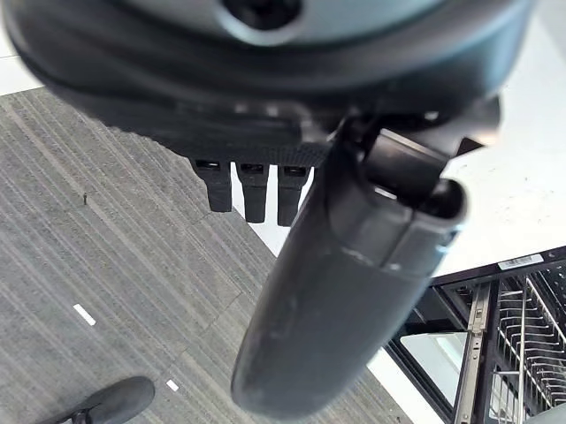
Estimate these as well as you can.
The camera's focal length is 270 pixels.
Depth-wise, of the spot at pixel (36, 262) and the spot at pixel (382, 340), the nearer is the spot at pixel (382, 340).
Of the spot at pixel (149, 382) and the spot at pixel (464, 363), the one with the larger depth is the spot at pixel (149, 382).
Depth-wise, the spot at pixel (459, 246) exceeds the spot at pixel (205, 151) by 404 millimetres.
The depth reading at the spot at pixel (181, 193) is 699 millimetres.
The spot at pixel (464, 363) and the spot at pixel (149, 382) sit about 591 millimetres from each other.
